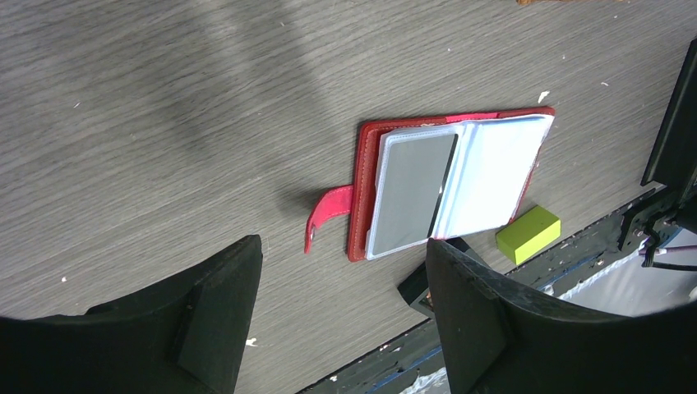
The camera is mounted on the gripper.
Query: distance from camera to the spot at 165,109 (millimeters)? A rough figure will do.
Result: ~160 millimetres.
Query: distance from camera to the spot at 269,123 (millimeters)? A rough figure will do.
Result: ~182 millimetres.
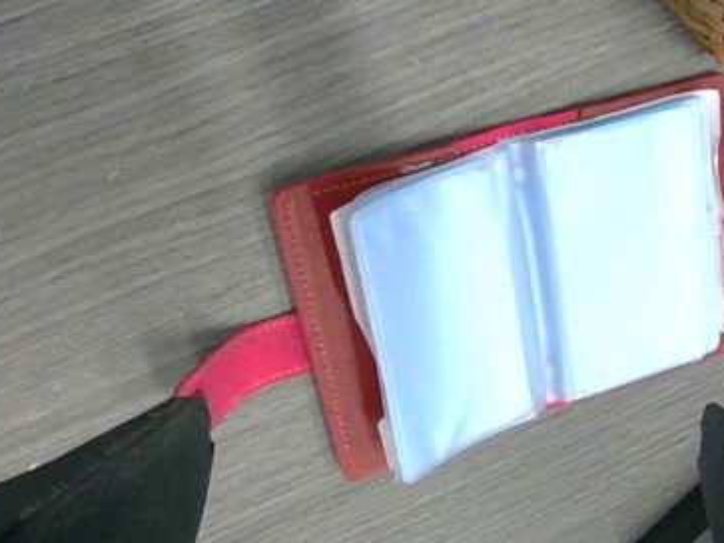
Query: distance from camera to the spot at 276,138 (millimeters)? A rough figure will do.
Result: ~259 millimetres.
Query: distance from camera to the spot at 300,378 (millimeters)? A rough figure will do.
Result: ~285 millimetres.
